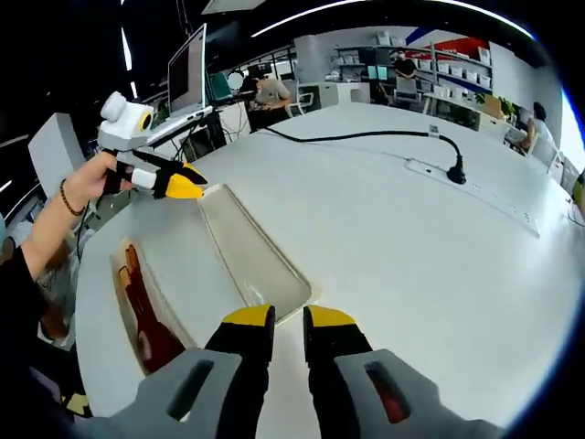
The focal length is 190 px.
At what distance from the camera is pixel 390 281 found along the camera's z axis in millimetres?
139

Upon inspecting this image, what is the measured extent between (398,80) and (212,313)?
4.122 metres

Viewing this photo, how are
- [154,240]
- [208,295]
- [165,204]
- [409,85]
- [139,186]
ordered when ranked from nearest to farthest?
[208,295] < [139,186] < [154,240] < [165,204] < [409,85]

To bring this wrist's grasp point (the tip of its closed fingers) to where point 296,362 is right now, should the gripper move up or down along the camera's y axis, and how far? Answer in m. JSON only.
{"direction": "down", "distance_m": 0.043}

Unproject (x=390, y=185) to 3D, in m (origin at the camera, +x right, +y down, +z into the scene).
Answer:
(0.139, -0.047, 0.237)

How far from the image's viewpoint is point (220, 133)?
60.0cm

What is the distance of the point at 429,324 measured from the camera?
0.334 feet

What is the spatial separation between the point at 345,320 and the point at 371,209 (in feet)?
0.506

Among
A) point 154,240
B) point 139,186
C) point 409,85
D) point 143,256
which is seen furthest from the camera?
point 409,85

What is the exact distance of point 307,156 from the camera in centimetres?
34.0

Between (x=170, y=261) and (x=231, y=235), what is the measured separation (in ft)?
0.279

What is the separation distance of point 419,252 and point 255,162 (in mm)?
315

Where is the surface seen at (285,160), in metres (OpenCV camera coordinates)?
(-0.008, -0.108, 0.343)

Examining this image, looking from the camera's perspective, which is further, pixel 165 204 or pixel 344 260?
pixel 165 204

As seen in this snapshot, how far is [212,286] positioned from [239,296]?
0.032 m

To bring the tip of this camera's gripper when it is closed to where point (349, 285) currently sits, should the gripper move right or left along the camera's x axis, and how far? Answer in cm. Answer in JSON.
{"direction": "right", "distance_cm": 3.7}

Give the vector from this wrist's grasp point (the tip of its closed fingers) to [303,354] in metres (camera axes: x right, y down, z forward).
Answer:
(-0.002, 0.038, -0.018)

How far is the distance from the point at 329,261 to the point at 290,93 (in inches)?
86.60

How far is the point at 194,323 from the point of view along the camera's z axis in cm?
13.6

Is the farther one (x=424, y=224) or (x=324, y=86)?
(x=324, y=86)

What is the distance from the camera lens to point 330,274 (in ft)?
0.513

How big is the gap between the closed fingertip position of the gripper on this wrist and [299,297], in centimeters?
1.9

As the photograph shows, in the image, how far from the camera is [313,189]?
10.03 inches

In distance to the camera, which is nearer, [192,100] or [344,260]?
[344,260]

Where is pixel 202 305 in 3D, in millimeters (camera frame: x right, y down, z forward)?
(-79, 78, 149)

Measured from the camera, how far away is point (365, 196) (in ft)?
0.748

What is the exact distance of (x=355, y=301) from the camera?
134mm
